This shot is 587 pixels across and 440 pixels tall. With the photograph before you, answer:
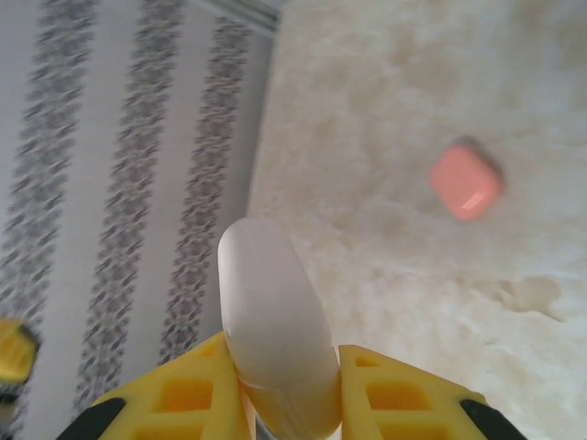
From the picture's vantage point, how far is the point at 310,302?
7.9 cm

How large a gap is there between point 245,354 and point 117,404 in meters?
0.024

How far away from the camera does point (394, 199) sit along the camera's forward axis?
36.5 centimetres

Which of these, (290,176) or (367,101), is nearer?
(367,101)

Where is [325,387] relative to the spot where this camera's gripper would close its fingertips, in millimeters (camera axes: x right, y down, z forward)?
(6, -1, -17)

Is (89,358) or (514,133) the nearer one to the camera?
(514,133)

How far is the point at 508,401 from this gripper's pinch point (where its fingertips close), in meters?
0.229

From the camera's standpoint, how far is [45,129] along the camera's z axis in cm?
57.7

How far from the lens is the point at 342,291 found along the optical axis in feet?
1.358

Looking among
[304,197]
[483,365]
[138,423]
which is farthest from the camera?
[304,197]

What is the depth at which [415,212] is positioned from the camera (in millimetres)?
341

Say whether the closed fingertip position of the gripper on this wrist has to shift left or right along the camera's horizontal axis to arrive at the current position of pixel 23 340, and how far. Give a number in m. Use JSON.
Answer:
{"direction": "left", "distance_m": 0.154}

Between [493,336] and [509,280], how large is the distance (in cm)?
4.3

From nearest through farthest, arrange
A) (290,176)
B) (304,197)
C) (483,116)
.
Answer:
(483,116) → (304,197) → (290,176)

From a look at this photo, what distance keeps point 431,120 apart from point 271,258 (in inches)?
12.04

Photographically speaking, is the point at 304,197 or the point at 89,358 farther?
the point at 89,358

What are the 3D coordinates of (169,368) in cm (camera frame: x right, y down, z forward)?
(-2.6, 3.0, 7.5)

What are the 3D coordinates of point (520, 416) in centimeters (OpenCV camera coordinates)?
(15.1, 12.9, 23.8)

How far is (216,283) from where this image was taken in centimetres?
74.4

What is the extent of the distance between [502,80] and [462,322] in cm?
19.5

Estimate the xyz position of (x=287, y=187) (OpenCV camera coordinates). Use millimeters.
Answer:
(-10, -57, 565)

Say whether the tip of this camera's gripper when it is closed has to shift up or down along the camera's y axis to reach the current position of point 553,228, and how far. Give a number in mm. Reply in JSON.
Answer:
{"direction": "up", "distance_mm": 32}

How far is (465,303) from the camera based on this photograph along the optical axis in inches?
11.15

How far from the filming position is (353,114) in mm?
446

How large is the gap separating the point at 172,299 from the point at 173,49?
1.553ft

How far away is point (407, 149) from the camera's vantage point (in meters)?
0.360

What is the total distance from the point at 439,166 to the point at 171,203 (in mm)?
524
